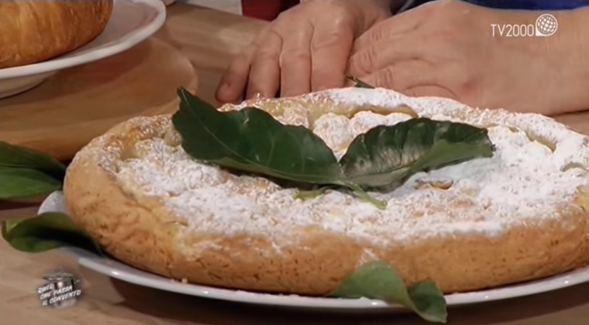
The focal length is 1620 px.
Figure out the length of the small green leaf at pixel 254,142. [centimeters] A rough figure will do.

9cm.

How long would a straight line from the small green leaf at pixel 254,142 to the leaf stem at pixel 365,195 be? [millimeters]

69mm.

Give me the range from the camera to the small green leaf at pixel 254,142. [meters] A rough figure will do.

0.84m.

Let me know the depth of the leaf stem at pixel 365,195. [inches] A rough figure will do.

32in.

